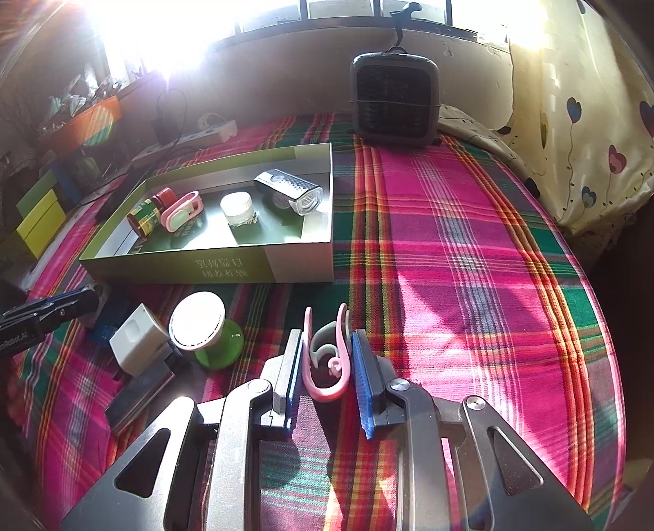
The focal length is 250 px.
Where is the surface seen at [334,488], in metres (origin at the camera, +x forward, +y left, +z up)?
(0.083, -0.004, -0.096)

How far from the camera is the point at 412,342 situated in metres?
0.127

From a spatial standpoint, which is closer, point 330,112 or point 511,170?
point 511,170

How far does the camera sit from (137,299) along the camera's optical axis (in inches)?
6.45

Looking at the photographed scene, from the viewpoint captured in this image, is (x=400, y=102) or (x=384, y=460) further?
(x=400, y=102)

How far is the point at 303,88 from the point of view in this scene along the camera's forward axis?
39.7 cm

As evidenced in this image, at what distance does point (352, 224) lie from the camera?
19.3cm

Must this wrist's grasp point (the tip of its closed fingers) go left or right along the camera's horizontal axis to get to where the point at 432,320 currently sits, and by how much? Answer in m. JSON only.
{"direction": "right", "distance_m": 0.060}

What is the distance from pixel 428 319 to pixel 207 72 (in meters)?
0.596

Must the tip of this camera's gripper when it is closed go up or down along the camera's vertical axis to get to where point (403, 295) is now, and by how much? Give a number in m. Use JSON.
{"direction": "up", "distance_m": 0.023}

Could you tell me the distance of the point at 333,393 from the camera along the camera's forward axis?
9.6cm

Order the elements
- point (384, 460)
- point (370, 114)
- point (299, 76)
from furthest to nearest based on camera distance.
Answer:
point (299, 76) → point (370, 114) → point (384, 460)

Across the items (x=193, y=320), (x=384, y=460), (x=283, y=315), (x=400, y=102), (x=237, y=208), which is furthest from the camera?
(x=400, y=102)

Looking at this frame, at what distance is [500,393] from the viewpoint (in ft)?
0.324

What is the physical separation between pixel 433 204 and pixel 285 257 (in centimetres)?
14.4

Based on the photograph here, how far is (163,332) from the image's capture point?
12.8cm

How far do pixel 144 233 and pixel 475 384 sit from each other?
29.5 centimetres

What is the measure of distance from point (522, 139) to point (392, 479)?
0.547m

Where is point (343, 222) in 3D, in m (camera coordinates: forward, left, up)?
(0.196, -0.014, 0.041)

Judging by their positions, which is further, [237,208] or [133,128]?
[133,128]

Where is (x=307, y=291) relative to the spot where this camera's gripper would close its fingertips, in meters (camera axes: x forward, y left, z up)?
(0.026, 0.012, 0.026)

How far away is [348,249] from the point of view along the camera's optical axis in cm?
17.6

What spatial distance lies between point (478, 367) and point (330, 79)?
19.99 inches

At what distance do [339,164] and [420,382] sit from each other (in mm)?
238

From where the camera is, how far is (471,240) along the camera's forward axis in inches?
6.81

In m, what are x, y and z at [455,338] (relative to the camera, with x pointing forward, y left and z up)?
(0.124, -0.073, -0.036)

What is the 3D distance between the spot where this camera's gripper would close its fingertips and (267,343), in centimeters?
3.4
